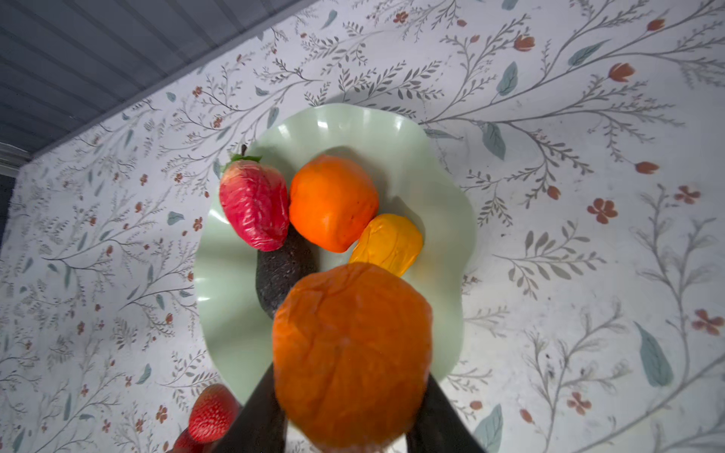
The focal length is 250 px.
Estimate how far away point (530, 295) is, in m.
0.19
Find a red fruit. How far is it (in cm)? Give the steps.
Position in the image: (253, 189)
Edges: (221, 206), (288, 204)
Size in pixels = √((288 - 221)² + (206 - 204)²) = 67 px
True size ≈ 5.0 cm
Depth = focal length · true size / size in pixels = 250 · 5.0 / 67 = 18.7 cm
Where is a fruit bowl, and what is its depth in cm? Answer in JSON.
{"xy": [376, 137], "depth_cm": 19.7}
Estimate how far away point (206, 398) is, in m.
0.21
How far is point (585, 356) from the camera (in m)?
0.17
